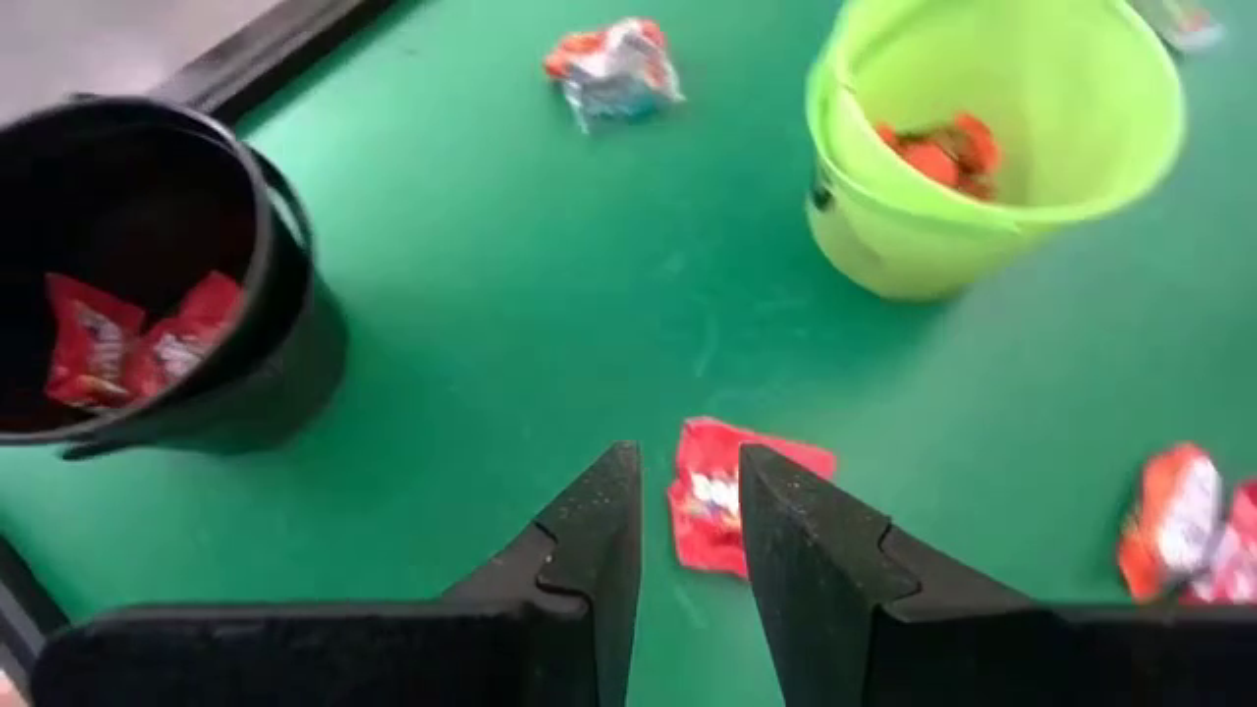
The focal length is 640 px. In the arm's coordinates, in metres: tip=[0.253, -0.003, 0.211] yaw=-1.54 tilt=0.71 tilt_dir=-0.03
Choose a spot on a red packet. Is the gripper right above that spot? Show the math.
Red packet: pixel (99, 321)
Where the gripper would land: (634, 554)
Offset right in the picture ≈ -0.248 m
Offset up in the picture ≈ 0.100 m
Picture right, in the arm's axes = (cos(yaw), sin(yaw)) = (cos(-1.54), sin(-1.54)) = (0.031, -1.000)
Picture up, in the arm's axes = (-sin(yaw), cos(yaw)) = (1.000, 0.031)
Move = offset right × picture right + offset up × picture up = -0.248 × (0.031, -1.000) + 0.100 × (1.000, 0.031) = (0.092, 0.251) m
Target = tip + move = (0.253, -0.003) + (0.092, 0.251) = (0.345, 0.248) m
Length of the move = √(0.092² + 0.251²) = 0.267 m
Lined up (within 0.02 m)? 0.267 ≥ 0.02, so no
